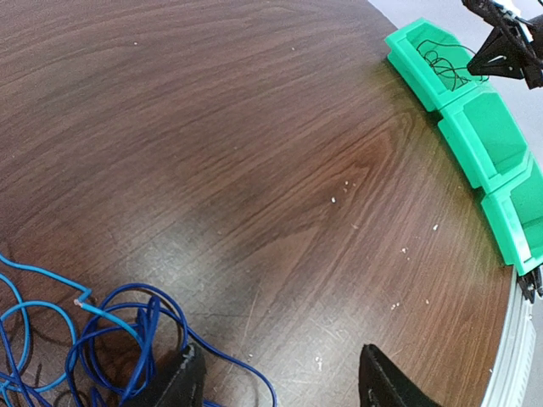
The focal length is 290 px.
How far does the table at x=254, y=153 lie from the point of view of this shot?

18.4 centimetres

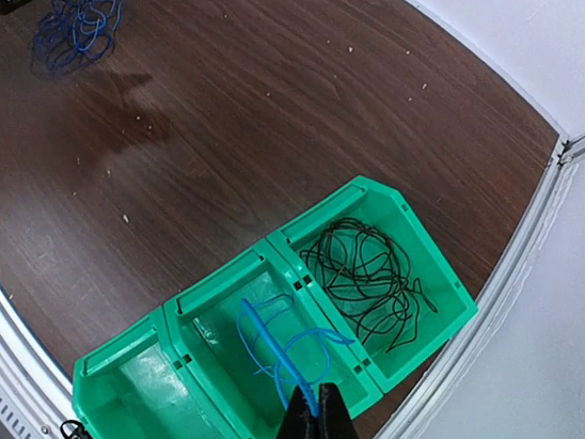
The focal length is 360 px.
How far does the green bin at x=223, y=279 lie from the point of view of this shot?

33.9 centimetres

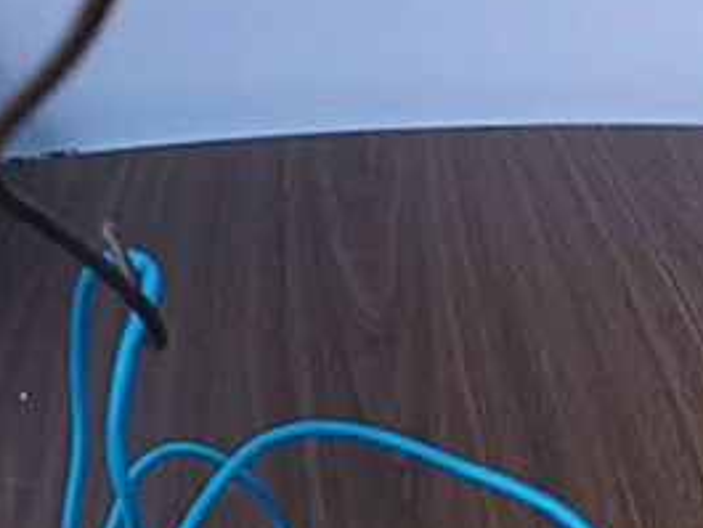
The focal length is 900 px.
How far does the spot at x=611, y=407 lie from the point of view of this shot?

39.4 centimetres

